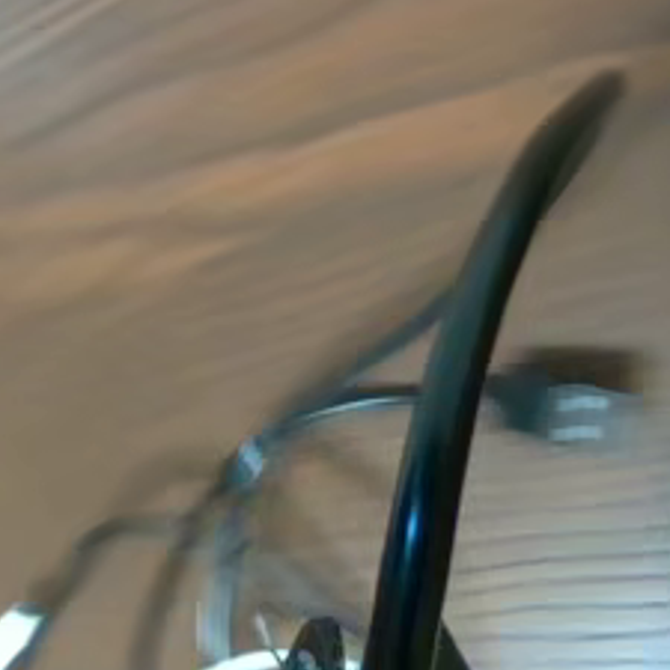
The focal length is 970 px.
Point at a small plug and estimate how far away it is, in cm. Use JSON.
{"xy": [567, 394], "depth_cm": 20.4}
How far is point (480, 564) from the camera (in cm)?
21.5
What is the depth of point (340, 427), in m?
0.234
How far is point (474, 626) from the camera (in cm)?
21.6
